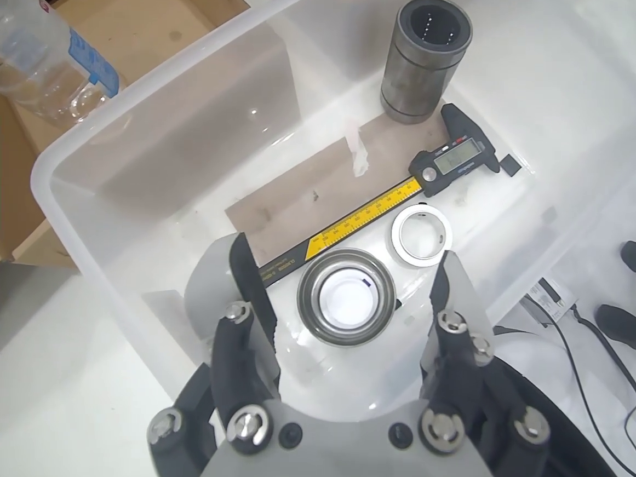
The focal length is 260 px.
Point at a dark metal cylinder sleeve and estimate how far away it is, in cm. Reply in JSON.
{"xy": [431, 34], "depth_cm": 17.4}
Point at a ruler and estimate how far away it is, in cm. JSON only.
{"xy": [373, 209], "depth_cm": 20.9}
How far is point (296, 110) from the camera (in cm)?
20.5
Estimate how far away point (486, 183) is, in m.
0.224
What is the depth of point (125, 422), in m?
0.186
